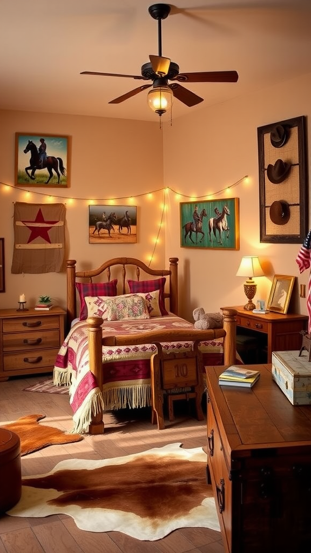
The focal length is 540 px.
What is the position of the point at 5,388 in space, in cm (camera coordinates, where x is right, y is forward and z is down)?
(-146, 527, 109)

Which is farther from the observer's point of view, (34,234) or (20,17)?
(34,234)

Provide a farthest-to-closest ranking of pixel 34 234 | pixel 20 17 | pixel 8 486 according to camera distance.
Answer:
pixel 34 234, pixel 20 17, pixel 8 486

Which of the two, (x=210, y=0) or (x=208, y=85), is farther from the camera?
(x=208, y=85)

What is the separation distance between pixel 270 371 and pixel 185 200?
147 inches

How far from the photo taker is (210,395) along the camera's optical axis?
2598mm

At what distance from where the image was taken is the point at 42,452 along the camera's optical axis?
3.68m

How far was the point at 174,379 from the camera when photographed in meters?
4.11

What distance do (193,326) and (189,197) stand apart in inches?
69.5

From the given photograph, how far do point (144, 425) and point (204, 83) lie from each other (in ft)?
10.00

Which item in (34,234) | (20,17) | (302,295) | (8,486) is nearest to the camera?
(8,486)

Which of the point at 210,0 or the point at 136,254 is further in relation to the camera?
the point at 136,254

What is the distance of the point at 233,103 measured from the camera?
546 centimetres

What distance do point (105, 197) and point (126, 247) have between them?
0.65 meters

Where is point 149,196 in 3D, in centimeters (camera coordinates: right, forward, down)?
(-8, 657, -98)

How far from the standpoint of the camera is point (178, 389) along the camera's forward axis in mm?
4172

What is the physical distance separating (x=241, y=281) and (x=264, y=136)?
1429mm

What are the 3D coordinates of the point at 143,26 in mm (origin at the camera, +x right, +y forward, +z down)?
(-80, 3549, -1639)

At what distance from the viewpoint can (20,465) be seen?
3.09 m

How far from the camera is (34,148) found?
19.5 ft

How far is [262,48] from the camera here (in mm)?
3990

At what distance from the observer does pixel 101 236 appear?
630 centimetres

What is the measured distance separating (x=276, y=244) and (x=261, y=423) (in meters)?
3.13
